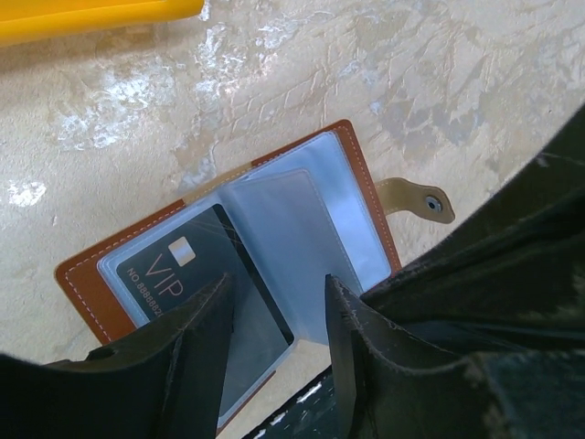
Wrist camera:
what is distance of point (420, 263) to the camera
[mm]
96 mm
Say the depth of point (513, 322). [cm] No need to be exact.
7 cm
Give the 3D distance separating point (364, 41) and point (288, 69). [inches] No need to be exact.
2 in
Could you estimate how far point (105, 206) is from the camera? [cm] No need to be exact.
16 cm
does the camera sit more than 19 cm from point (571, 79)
yes
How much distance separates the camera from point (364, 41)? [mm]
201 mm
